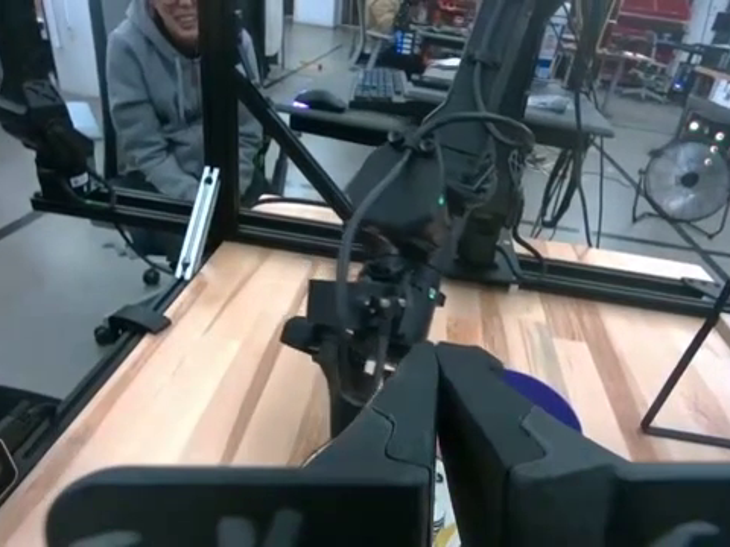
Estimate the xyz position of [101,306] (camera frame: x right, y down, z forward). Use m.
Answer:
(-0.914, 0.114, 1.749)

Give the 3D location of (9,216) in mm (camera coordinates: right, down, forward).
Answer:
(-1535, -247, 2192)

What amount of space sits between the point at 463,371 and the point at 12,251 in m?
2.341

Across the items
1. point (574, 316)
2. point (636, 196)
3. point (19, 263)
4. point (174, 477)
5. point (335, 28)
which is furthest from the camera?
point (335, 28)

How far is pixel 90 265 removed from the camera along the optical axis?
6.391 feet

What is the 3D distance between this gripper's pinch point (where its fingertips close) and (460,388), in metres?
0.027

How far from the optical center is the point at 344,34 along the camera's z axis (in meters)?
4.349

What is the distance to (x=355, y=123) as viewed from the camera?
1089mm

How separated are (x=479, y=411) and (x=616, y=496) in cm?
3.6

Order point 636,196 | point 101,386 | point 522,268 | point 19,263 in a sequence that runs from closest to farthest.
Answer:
point 101,386
point 522,268
point 19,263
point 636,196

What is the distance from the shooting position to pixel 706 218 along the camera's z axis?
3044mm

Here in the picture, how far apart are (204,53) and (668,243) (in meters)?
3.066

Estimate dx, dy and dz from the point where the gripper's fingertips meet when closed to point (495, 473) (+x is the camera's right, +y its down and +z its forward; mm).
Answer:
(2, 8, -44)

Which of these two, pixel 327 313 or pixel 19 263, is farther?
pixel 19 263

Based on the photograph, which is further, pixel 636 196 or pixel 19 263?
pixel 636 196

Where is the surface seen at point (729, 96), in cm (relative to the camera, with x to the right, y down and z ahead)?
(268.1, -130.4, 349.1)

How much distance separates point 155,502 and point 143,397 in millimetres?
448

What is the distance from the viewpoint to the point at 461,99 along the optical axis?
0.406m

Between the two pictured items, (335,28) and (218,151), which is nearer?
(218,151)

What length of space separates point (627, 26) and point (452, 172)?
4532 mm

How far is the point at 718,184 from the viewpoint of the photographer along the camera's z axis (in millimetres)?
2937

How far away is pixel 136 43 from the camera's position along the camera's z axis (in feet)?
3.919

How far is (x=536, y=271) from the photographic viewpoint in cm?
68.7

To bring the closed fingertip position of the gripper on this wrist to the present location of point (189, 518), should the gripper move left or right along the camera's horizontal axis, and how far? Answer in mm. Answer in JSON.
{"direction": "left", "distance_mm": 28}

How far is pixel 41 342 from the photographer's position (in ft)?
5.149

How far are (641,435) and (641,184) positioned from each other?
11.010 feet

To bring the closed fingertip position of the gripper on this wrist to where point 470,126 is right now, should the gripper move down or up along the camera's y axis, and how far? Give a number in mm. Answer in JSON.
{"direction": "up", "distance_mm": 137}
